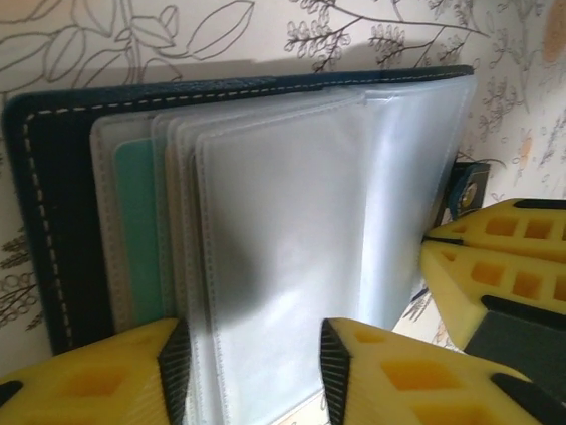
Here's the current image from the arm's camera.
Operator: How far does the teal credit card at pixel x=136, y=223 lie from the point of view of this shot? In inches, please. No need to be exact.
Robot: The camera is 3 in from the teal credit card at pixel x=136, y=223.
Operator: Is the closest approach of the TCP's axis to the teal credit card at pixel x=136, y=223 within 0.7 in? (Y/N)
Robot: N
